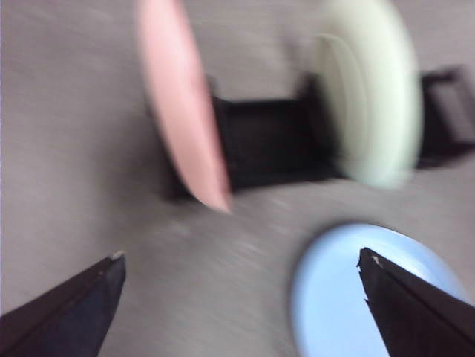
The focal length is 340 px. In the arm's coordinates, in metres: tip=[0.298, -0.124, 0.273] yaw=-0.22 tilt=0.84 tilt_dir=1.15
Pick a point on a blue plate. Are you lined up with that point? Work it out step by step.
Blue plate: at (334, 323)
Going straight down, the gripper lands at: (190, 315)
Error right in the image ~ 0.153 m
Error up in the image ~ -0.007 m
Image right, in the arm's axes = (cos(yaw), sin(yaw)) = (cos(-0.22), sin(-0.22)) = (0.976, -0.218)
Image up, in the arm's axes = (-sin(yaw), cos(yaw)) = (0.218, 0.976)
Move = error right * image right + error up * image up = 0.153 * (0.976, -0.218) + (-0.007) * (0.218, 0.976) = (0.148, -0.040) m
Target = tip + move = (0.298, -0.124) + (0.148, -0.040) = (0.446, -0.164) m
Length of the move = sqrt(0.148**2 + (-0.040)**2) = 0.153 m
Lined up (within 0.02 m)? 0.153 >= 0.02, so no
